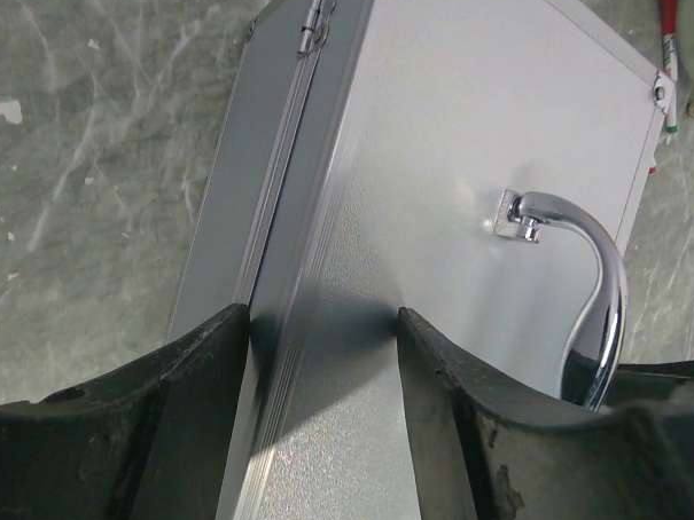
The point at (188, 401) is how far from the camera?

9.4 cm

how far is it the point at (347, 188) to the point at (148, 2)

18.9 cm

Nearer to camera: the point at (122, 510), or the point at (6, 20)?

the point at (122, 510)

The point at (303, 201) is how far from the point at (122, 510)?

9.0 cm

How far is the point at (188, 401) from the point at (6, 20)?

22.7 cm

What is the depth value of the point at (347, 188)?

13.4 cm

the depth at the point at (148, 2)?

23.8 cm

